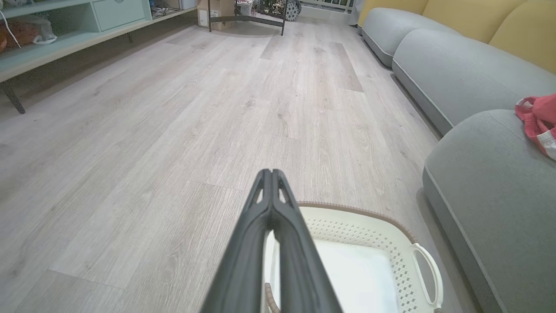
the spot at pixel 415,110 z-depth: 124.6cm.
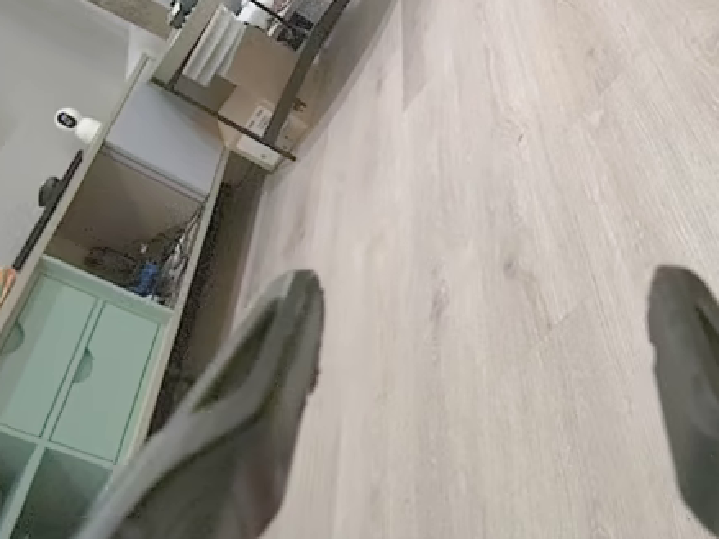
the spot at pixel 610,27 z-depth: 115.1cm.
